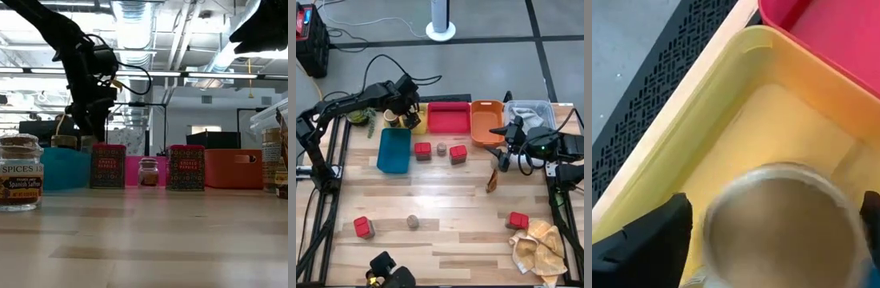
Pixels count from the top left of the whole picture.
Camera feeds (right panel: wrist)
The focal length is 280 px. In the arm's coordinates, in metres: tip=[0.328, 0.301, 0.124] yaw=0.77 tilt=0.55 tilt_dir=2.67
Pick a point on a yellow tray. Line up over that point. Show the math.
Yellow tray: at (731, 113)
Going straight down, the gripper lands at: (775, 207)
Gap right in the picture: about -0.045 m
Gap up in the picture: about 0.073 m
Picture right, in the arm's axes = (cos(yaw), sin(yaw)) = (cos(0.77), sin(0.77)) = (0.718, 0.696)
Picture up, in the arm's axes = (-sin(yaw), cos(yaw)) = (-0.696, 0.718)
Move = gap right * picture right + gap up * picture up = -0.045 * (0.718, 0.696) + 0.073 * (-0.696, 0.718) = (-0.083, 0.021) m
Goal = tip + move = (0.328, 0.301) + (-0.083, 0.021) = (0.245, 0.322) m
Distance to move = sqrt((-0.083)^2 + 0.021^2) = 0.086 m
Lined up before the move (within 0.02 m)? 0.086 >= 0.02, so no
